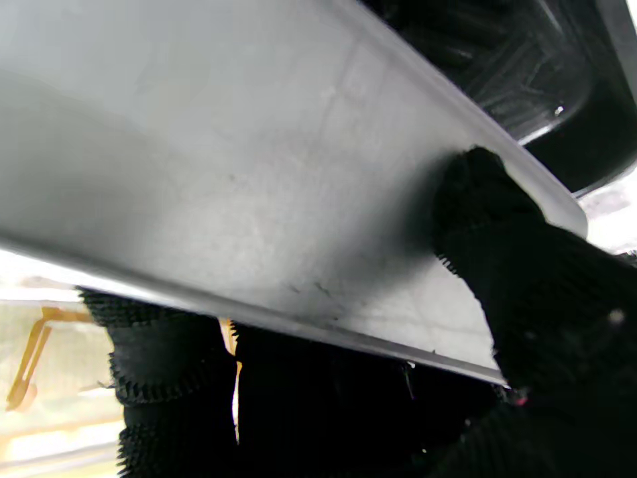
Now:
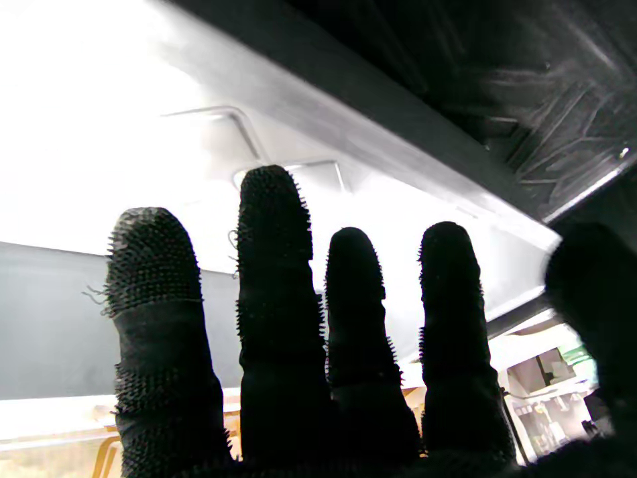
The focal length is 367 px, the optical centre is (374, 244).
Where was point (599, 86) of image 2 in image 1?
[545, 41]
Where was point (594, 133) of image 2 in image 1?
[536, 85]
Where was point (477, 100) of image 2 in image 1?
[439, 28]
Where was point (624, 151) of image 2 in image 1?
[559, 109]
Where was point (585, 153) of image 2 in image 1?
[526, 104]
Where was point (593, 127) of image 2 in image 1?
[536, 80]
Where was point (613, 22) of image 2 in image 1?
out of view
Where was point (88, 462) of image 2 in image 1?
[19, 335]
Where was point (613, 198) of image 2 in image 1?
[543, 151]
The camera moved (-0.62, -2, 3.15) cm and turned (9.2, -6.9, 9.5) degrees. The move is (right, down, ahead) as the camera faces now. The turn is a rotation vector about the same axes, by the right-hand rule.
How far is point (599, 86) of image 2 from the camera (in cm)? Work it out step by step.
Match in image 1: (545, 41)
Lens distortion: small
With the camera's turn undone = (545, 41) rotated by (-9.2, 6.9, -9.5) degrees = (554, 75)
Disparity in x = 554 − 599 = -45 px
Pixels from centre = 554 − 374 = 180 px
Depth = (focal length × move right − pixels from centre × move ahead) / disparity = (367 × (-0.62) − 180 × 3.15) / (-45) = (-227.54 − 567) / (-45) = -794.54 / (-45) = 17.7 cm
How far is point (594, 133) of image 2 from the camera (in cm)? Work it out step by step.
Match in image 1: (536, 85)
Lens distortion: small
With the camera's turn undone = (536, 85) rotated by (-9.2, 6.9, -9.5) degrees = (555, 117)
Disparity in x = 555 − 594 = -39 px
Pixels from centre = 555 − 374 = 181 px
Depth = (focal length × move right − pixels from centre × move ahead) / disparity = (367 × (-0.62) − 181 × 3.15) / (-39) = (-227.54 − 570.15) / (-39) = -797.69 / (-39) = 20.5 cm
